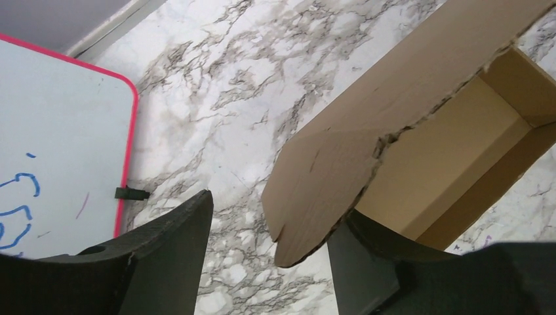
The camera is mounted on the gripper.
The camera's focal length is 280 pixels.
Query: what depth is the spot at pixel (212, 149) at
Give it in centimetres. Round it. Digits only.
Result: 36
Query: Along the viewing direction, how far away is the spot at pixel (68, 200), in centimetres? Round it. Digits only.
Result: 29
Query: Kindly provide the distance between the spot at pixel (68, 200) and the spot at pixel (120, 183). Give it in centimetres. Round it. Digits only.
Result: 5
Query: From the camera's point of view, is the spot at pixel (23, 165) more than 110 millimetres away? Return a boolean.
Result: True
